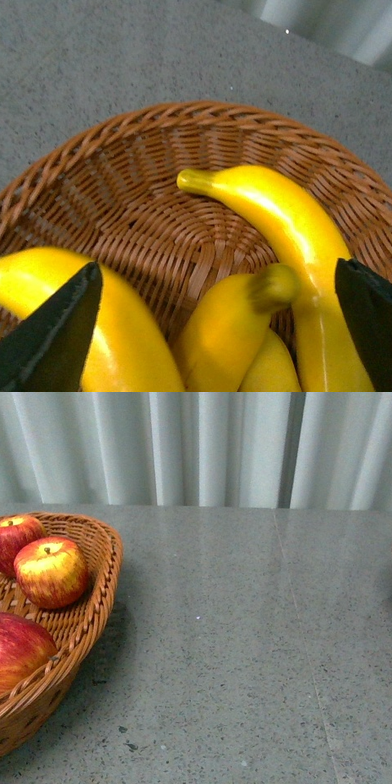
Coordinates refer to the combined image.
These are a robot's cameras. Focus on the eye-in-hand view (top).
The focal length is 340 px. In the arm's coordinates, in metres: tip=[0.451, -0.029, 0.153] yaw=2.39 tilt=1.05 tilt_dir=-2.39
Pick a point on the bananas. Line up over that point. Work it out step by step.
Bananas: at (285, 219)
Going straight down, the gripper lands at: (169, 327)
Offset right in the image ≈ 0.066 m
Offset up in the image ≈ 0.059 m
Image right, in the arm's axes = (cos(yaw), sin(yaw)) = (cos(2.39), sin(2.39)) = (-0.731, 0.683)
Image up, in the arm's axes = (-sin(yaw), cos(yaw)) = (-0.683, -0.731)
Move = offset right · image right + offset up · image up = 0.066 · (-0.731, 0.683) + 0.059 · (-0.683, -0.731) = (-0.089, 0.002) m
New position = tip + move = (0.451, -0.029) + (-0.089, 0.002) = (0.362, -0.027) m
Length of the move = √((-0.089)² + 0.002²) = 0.089 m
Already lined up (within 0.02 m)? 0.089 ≥ 0.02, so no
